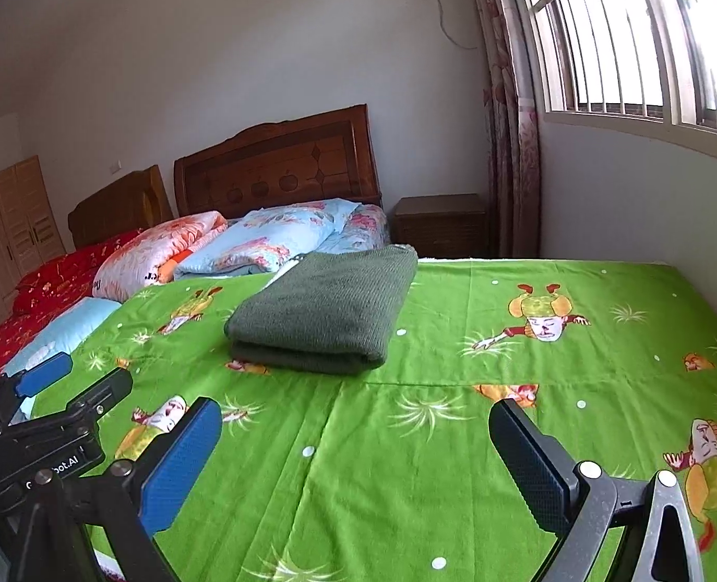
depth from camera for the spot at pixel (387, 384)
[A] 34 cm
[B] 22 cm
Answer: [A]
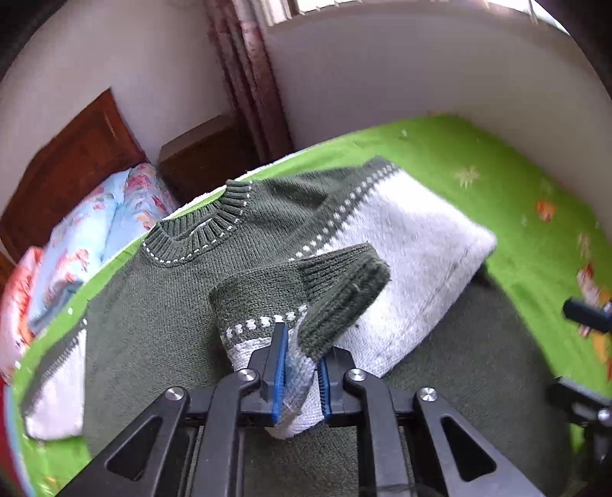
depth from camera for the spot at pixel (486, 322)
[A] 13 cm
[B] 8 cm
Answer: [A]
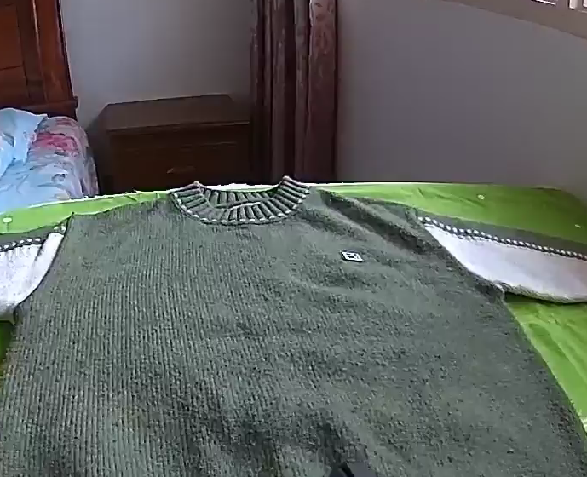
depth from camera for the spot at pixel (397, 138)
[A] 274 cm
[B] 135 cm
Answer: [B]
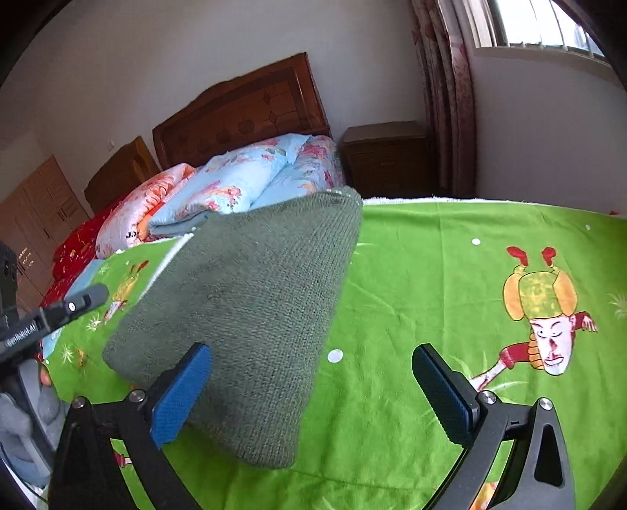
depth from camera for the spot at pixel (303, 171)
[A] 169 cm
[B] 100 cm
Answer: [B]
